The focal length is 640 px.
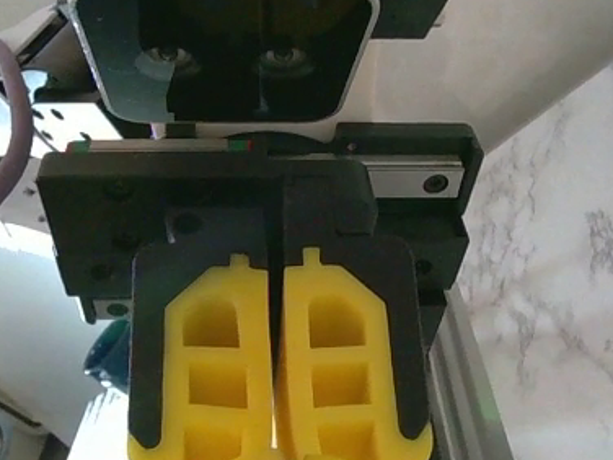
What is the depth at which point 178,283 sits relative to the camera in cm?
12.1

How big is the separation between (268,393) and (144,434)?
0.02 metres

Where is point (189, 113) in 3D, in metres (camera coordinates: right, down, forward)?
(-0.021, -0.021, 0.115)

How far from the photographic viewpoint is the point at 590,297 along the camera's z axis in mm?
420

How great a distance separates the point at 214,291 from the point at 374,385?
0.112 ft

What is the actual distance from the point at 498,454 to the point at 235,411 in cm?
32.6

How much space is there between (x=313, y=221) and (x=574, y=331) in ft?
1.10

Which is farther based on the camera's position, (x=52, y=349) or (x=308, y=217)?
(x=52, y=349)

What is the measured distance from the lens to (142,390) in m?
0.11

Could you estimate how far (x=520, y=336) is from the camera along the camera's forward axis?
44.1 cm

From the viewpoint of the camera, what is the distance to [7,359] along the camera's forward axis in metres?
2.04

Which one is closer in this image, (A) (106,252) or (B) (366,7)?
(B) (366,7)

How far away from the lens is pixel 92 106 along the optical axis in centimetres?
23.9

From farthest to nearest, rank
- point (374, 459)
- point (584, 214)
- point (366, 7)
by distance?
point (584, 214) → point (374, 459) → point (366, 7)

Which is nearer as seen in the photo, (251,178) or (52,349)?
(251,178)

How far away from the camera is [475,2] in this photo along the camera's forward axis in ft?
2.03

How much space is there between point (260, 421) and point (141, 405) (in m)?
0.02

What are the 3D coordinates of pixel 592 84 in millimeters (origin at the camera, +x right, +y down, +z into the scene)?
(253, -129, 575)

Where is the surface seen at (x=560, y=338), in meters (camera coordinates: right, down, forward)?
(0.163, 0.070, 0.415)

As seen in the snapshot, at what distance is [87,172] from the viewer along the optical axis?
0.429 feet

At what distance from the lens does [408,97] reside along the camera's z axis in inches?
26.32

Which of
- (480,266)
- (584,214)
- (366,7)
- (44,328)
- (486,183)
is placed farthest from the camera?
(44,328)
